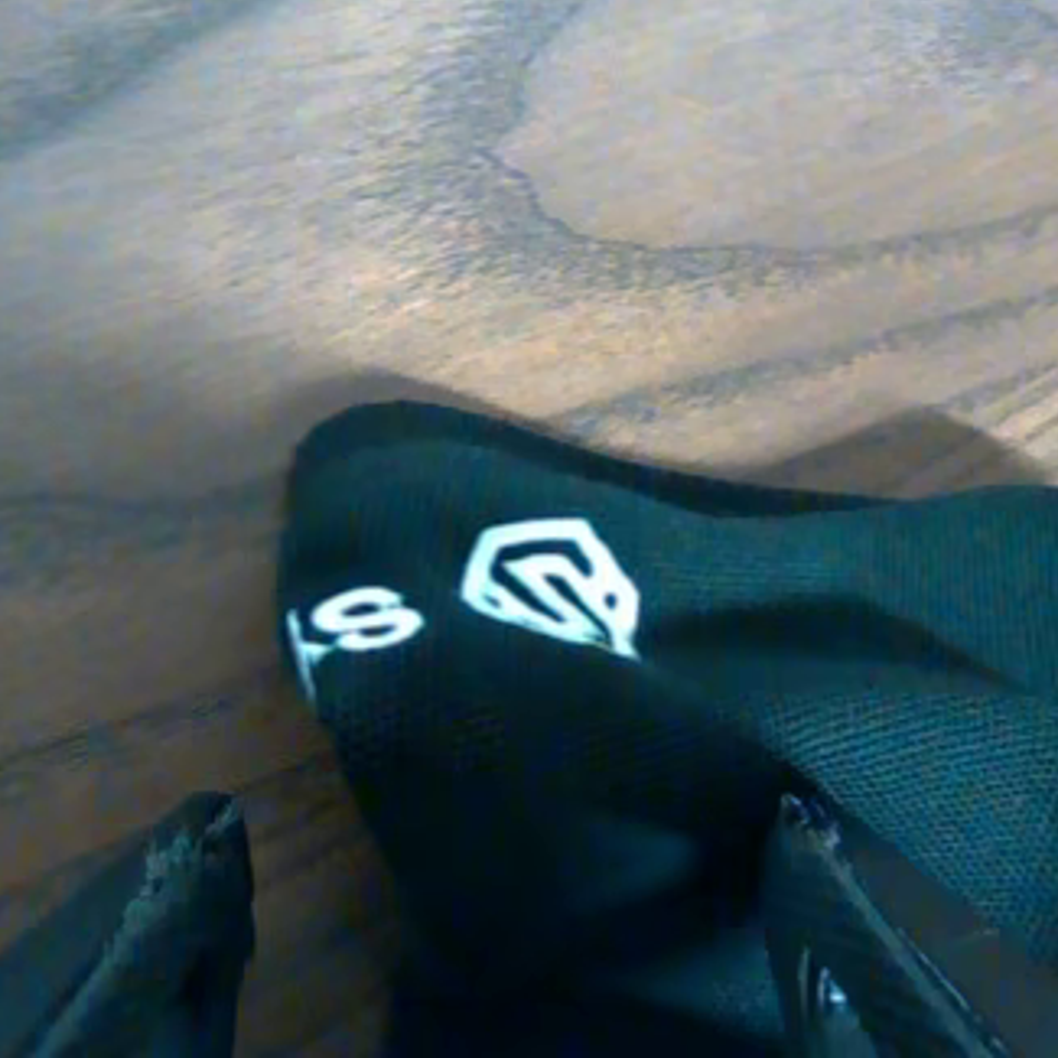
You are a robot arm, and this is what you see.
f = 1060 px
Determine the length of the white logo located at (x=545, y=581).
Roughly 1.8 cm.
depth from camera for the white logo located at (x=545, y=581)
Roughly 10.4 cm.
